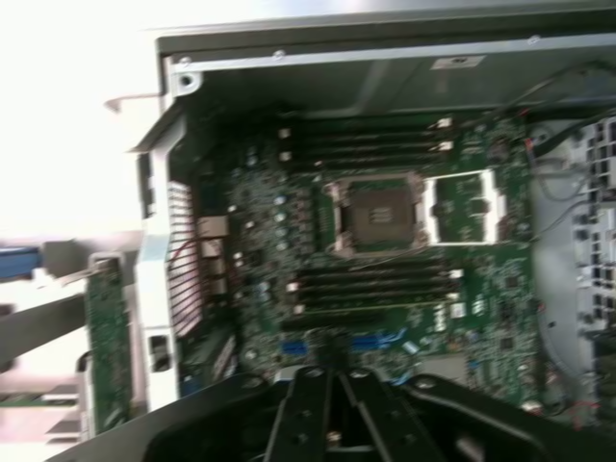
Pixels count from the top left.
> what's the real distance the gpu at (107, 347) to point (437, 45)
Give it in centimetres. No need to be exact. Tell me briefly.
The distance is about 33 cm.
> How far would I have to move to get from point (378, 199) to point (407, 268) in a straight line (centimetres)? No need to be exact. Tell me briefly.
Somewhere around 7 cm.
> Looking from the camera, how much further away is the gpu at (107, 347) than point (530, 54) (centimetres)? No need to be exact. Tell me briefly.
It's 7 cm deeper.
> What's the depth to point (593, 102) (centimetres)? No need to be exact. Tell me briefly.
33 cm, roughly.
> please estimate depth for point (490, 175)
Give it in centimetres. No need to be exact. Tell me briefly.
Estimated at 30 cm.
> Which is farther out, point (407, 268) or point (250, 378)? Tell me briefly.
Point (407, 268) lies farther out.
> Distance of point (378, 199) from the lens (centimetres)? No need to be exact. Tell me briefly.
Its depth is about 35 cm.
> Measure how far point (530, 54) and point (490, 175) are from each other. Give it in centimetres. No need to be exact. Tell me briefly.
Close to 9 cm.
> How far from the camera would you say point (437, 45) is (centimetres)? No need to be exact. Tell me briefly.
About 22 cm from the camera.
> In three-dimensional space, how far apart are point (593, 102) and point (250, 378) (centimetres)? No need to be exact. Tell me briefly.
About 38 cm apart.
